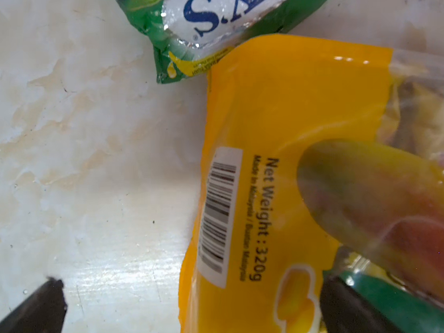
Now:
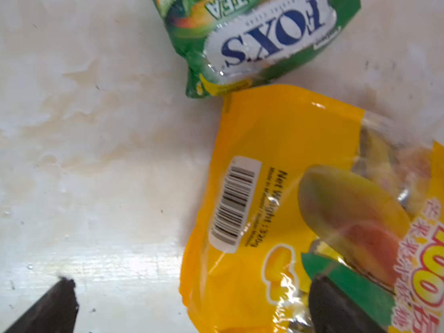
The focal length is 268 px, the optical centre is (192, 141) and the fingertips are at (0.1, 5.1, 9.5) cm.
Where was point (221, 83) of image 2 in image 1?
[197, 58]
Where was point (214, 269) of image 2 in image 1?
[203, 302]
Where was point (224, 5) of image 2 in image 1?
out of view
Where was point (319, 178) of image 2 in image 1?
[327, 158]
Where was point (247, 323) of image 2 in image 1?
out of view
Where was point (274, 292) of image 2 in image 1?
[290, 329]
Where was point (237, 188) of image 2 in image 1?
[219, 191]
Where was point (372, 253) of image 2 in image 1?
[434, 264]
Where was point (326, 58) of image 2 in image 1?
[342, 0]
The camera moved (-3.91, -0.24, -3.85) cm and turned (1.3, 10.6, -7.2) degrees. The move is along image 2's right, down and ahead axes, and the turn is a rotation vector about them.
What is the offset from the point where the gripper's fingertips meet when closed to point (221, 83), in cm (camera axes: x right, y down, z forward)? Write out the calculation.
In image 1: (197, 58)
Lens distortion: small
Corrected for the turn = (197, 58) rotated by (-1.3, -10.6, 7.2) degrees = (157, 62)
Parallax in x = 157 - 221 = -64 px
Pixels from centre = 157 - 192 = -35 px
Depth = (focal length · move right - pixels from centre · move ahead) / parallax = (268 · (-3.91) - (-35) · (-3.85)) / (-64) = (-1047.88 - 134.75) / (-64) = -1182.63 / (-64) = 18.5 cm
Right of the camera ≈ 2.0 cm
Down from the camera ≈ -3.7 cm
From the fingertips = (right, down, depth) - fingertips = (2.0, -3.7, 18.5) - (0.1, 5.1, 9.5) = (1.9, -8.8, 9.0) cm
Is that point where the fingertips would close? no
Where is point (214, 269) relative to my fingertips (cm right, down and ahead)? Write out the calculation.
In image 1: (203, 302)
Lens distortion: small
Corrected for the turn = (203, 302) rotated by (-1.3, -10.6, 7.2) degrees = (132, 310)
Parallax in x = 132 - 214 = -82 px
Pixels from centre = 132 - 192 = -60 px
Depth = (focal length · move right - pixels from centre · move ahead) / parallax = (268 · (-3.91) - (-60) · (-3.85)) / (-82) = (-1047.88 - 231) / (-82) = -1278.88 / (-82) = 15.6 cm
Right of the camera ≈ 1.3 cm
Down from the camera ≈ 6.9 cm
From the fingertips = (right, down, depth) - fingertips = (1.3, 6.9, 15.6) - (0.1, 5.1, 9.5) = (1.2, 1.8, 6.1) cm
Is that point where the fingertips would close? no
